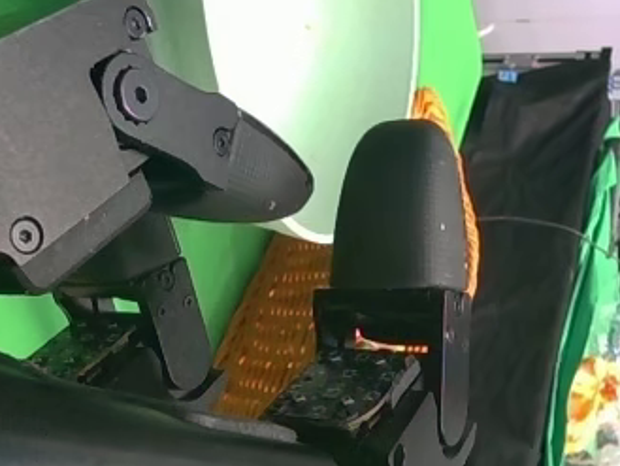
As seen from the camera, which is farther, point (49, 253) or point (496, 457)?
point (496, 457)

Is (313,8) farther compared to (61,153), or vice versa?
(313,8)

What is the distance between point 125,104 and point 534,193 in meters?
1.058

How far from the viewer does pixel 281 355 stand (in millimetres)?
368

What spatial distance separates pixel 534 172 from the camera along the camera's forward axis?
113.0 centimetres

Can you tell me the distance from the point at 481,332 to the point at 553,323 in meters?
0.099

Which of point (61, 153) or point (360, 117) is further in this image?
point (360, 117)

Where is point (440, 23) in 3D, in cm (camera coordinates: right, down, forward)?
(12.0, -19.1, 68.3)

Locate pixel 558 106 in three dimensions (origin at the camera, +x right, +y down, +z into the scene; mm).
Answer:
(400, -202, 1170)

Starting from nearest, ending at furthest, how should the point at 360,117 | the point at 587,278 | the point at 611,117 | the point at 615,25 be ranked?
the point at 360,117 → the point at 587,278 → the point at 611,117 → the point at 615,25

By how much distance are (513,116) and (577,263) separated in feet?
0.925

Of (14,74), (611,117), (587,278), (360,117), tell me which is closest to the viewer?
(14,74)

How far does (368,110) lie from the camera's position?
0.392m

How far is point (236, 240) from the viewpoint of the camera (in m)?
0.418

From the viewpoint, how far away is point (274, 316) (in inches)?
15.45

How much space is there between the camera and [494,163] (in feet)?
3.814

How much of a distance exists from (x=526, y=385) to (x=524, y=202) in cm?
29.4

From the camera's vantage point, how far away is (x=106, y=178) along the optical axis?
112mm

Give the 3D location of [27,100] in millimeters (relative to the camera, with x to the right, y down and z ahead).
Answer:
(-37, -17, 101)

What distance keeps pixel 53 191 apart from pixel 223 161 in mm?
40

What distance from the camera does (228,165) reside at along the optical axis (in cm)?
14.0

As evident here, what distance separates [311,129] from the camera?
38.8cm
